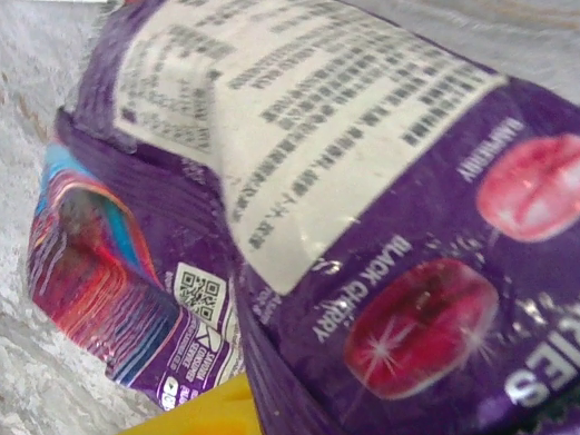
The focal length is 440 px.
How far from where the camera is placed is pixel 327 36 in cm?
7.5

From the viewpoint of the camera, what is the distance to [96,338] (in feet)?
0.366

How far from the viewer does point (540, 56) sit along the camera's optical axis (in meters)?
0.144

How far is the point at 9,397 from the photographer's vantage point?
0.215 meters

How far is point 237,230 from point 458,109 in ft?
0.115

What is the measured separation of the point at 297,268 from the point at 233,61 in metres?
0.040

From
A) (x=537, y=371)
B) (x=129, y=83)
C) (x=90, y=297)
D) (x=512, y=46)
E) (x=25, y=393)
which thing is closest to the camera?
(x=537, y=371)

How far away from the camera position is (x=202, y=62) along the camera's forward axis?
77 mm

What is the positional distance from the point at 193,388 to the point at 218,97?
67mm

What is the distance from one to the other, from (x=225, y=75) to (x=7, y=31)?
0.186 metres

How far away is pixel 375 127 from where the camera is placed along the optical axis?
0.061m

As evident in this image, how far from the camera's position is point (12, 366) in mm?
213

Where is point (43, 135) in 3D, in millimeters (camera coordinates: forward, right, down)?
(197, -115, -38)

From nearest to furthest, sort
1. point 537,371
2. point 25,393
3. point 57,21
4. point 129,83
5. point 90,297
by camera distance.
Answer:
point 537,371
point 129,83
point 90,297
point 57,21
point 25,393

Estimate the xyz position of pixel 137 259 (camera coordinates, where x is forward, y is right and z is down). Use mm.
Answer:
(98, -35, 10)

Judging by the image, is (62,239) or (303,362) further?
(62,239)

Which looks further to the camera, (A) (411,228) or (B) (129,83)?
(B) (129,83)

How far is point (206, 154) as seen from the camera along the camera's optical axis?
77 mm

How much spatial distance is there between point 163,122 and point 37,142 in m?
0.151

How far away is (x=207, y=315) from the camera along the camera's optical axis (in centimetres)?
9.2

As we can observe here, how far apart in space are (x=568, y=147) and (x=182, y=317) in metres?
0.081

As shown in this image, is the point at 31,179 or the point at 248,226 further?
the point at 31,179

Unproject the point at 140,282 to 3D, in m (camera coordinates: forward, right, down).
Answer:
(0.104, -0.036, 0.016)
